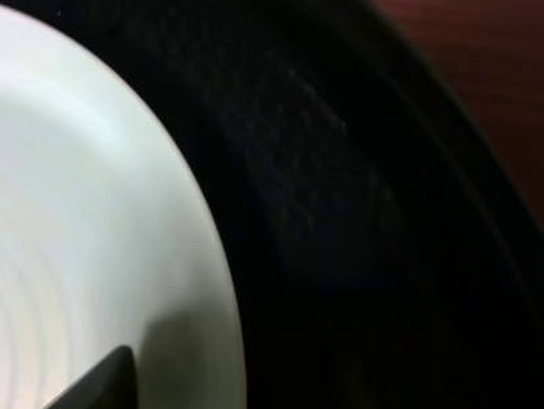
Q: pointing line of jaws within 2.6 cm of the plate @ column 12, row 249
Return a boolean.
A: False
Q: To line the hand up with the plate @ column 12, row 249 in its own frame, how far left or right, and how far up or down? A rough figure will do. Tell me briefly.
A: You'd move 5 cm to the left and 2 cm up.
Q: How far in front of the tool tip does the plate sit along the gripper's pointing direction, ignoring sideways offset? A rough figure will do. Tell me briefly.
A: 2 cm from the fingertips.
